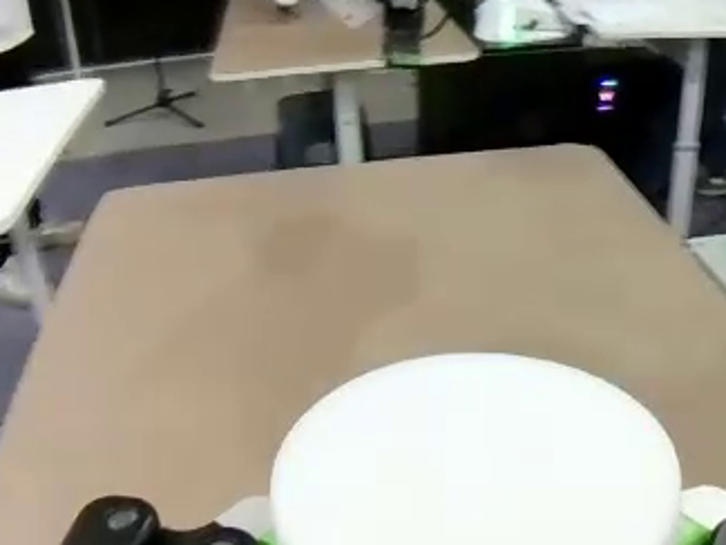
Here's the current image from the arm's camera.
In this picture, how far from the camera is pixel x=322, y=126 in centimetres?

240.8

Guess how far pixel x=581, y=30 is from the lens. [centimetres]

179.6

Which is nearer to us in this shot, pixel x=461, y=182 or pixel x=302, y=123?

pixel x=461, y=182

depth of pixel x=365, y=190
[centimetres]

87.4

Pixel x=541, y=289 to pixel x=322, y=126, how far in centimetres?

181.1

